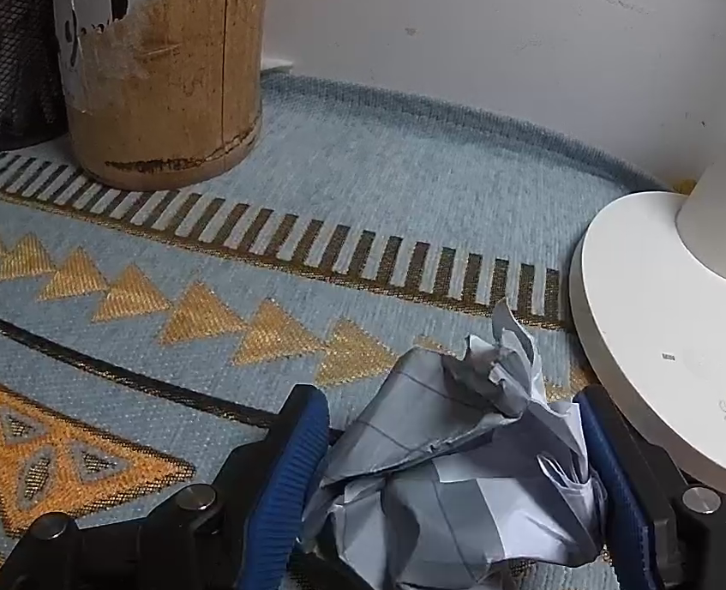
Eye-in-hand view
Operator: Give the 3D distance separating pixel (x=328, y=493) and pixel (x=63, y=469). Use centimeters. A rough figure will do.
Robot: 15 cm.
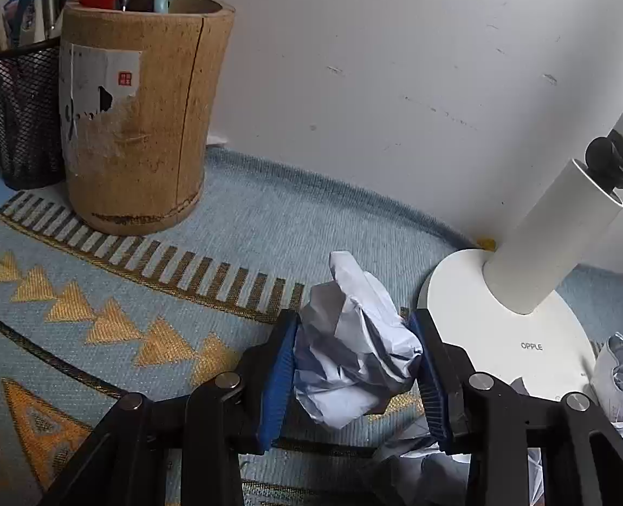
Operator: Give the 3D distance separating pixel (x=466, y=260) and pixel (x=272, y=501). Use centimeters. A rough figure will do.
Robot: 19 cm.
